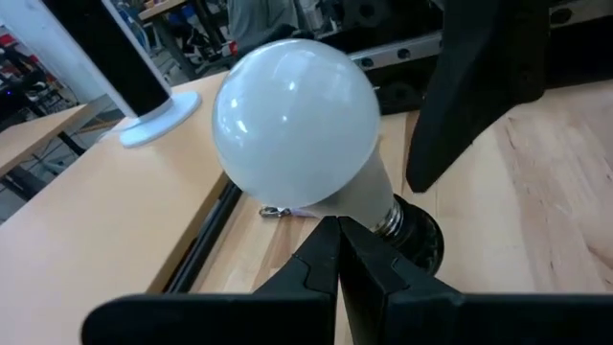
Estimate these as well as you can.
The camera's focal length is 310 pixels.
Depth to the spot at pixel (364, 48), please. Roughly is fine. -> Maybe 18 centimetres.
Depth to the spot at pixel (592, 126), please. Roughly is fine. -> Maybe 40 centimetres.
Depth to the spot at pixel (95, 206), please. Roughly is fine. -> Maybe 75 centimetres.
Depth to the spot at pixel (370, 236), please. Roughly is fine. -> Maybe 9 centimetres.
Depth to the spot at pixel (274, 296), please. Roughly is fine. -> Maybe 3 centimetres.
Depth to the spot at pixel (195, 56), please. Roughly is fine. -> Maybe 313 centimetres.
